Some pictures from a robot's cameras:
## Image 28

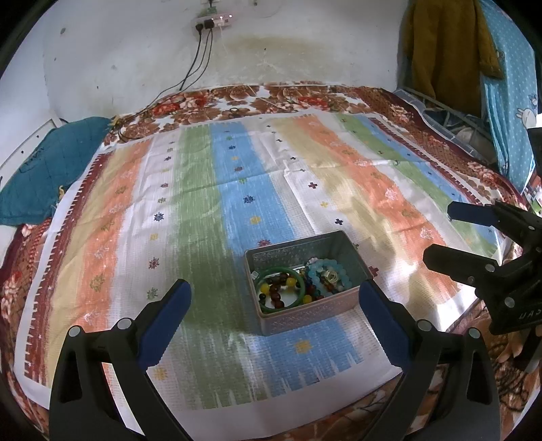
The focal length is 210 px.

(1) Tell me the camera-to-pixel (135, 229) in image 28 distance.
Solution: It's 34.1 centimetres away.
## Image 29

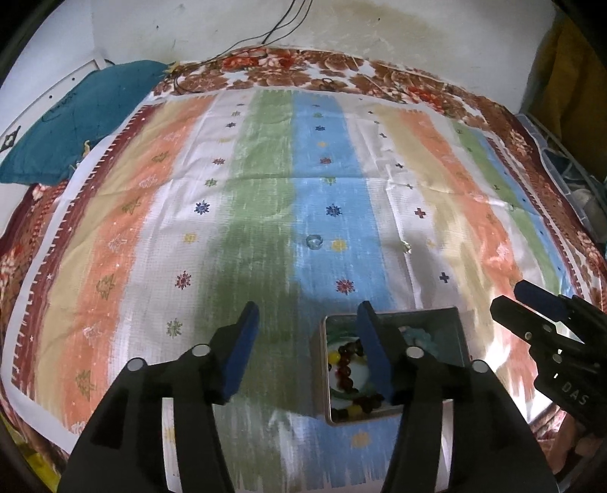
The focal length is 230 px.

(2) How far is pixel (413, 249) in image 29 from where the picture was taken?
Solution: About 29.7 centimetres from the camera.
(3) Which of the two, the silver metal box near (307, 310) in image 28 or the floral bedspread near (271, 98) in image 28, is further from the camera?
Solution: It's the floral bedspread.
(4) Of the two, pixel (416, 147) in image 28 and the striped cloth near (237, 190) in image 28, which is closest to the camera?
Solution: The striped cloth near (237, 190) in image 28 is closest.
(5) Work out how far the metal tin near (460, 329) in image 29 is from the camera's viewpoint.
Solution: 18.0 centimetres, roughly.
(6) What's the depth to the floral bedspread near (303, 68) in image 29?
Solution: 63.3 centimetres, roughly.
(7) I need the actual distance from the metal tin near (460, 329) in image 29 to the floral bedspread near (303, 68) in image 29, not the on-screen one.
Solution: Around 85.9 centimetres.
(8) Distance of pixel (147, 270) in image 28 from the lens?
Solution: Maybe 28.2 centimetres.
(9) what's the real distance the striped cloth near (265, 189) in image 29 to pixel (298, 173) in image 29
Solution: Somewhere around 6.3 centimetres.
